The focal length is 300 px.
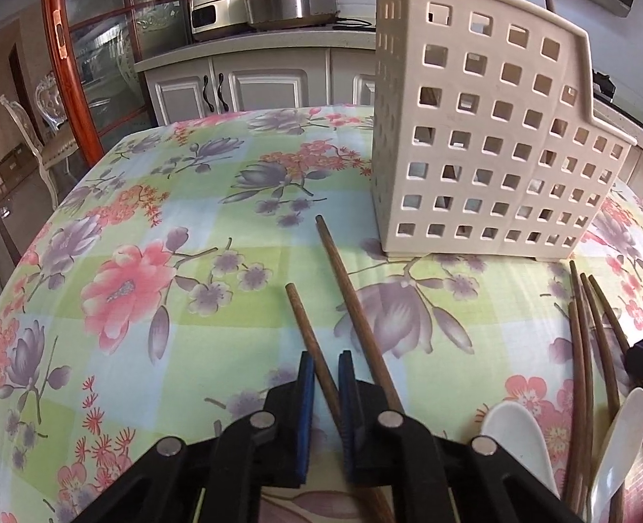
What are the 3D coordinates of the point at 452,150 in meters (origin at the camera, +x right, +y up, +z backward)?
(0.058, 0.051, -0.121)

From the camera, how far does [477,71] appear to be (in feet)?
0.310

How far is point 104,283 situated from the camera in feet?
0.561

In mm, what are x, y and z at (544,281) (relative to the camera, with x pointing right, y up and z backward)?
(146, -10, -161)

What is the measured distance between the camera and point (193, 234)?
19.8 centimetres

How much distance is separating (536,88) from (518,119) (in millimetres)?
19

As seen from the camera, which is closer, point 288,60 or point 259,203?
point 259,203

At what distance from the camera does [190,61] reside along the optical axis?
2.455 ft

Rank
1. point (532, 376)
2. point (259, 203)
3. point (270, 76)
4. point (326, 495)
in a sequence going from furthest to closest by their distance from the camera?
point (270, 76)
point (259, 203)
point (532, 376)
point (326, 495)

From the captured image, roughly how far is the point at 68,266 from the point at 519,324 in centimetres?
32.4

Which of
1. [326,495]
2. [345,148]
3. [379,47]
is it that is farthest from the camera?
[345,148]

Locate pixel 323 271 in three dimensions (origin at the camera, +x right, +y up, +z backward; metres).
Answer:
(0.001, -0.005, -0.171)

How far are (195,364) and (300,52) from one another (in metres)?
0.741

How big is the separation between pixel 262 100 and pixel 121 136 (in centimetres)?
75.1

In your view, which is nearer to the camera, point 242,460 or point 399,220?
point 242,460

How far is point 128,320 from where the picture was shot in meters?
0.150

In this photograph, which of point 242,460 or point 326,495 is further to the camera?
point 326,495

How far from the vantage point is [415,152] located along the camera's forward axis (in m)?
0.124

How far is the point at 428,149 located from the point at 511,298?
0.100 meters

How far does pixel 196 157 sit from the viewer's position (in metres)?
0.286

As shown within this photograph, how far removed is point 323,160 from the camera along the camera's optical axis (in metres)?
0.261

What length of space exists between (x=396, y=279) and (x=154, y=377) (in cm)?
13.9

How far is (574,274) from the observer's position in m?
0.157
